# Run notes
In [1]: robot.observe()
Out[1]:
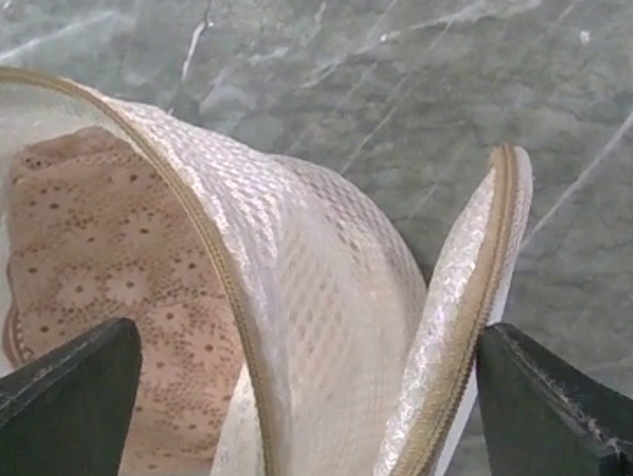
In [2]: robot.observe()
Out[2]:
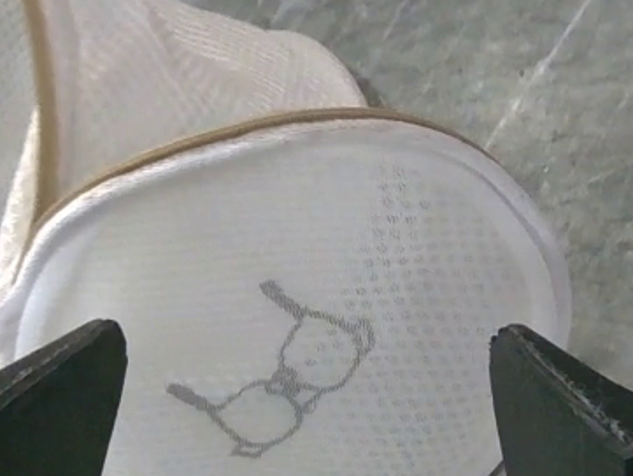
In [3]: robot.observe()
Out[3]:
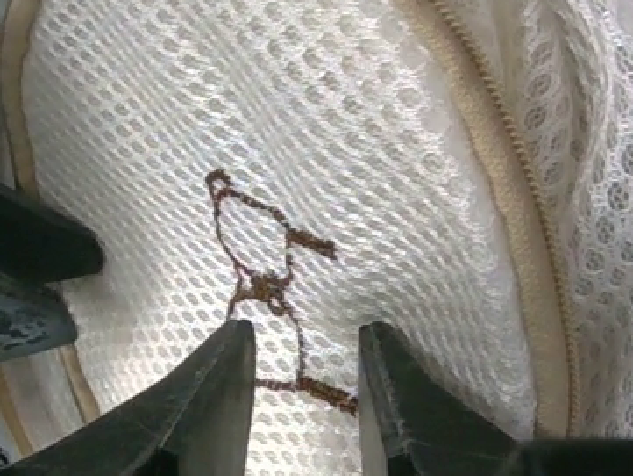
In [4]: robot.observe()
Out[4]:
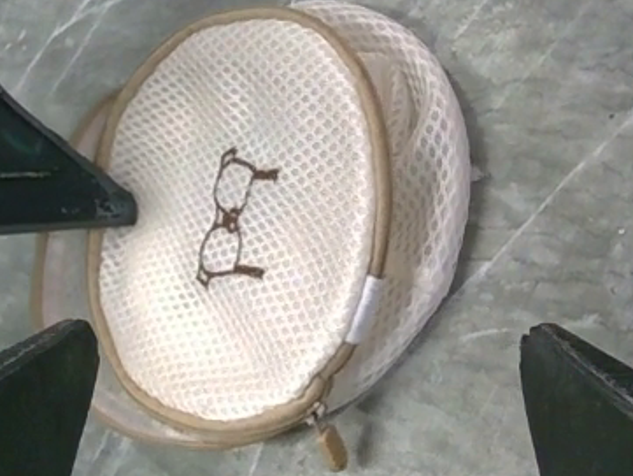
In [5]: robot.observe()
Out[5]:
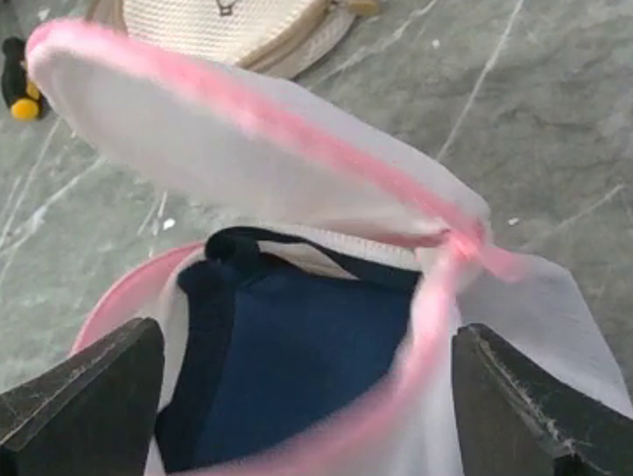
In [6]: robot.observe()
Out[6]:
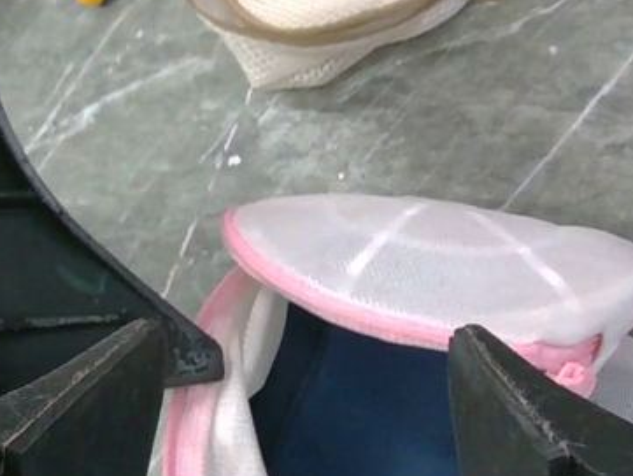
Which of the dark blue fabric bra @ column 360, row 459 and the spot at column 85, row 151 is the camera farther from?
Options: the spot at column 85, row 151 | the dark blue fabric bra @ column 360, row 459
the spot at column 85, row 151
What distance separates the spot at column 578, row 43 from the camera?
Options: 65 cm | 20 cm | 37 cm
37 cm
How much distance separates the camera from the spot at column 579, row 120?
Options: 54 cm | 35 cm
35 cm
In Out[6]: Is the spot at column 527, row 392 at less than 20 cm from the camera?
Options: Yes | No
Yes
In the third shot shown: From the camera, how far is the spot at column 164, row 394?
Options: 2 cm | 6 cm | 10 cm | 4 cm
10 cm
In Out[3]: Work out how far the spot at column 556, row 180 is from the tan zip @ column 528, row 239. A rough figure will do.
1 cm
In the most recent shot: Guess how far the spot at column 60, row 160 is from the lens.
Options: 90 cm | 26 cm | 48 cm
48 cm
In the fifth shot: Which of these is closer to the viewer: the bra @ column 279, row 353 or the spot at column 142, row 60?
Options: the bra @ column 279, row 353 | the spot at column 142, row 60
the spot at column 142, row 60
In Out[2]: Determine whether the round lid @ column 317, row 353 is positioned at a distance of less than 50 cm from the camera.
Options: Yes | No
Yes
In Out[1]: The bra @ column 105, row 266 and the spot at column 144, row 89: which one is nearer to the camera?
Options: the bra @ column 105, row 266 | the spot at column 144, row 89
the bra @ column 105, row 266
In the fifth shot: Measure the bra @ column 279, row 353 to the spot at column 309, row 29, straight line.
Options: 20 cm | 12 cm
20 cm
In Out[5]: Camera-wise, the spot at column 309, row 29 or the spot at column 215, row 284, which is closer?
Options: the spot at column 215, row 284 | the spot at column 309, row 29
the spot at column 215, row 284
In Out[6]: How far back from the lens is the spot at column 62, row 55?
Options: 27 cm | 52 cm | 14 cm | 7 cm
52 cm
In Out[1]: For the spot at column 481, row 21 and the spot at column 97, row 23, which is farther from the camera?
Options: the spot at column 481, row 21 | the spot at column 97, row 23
the spot at column 97, row 23
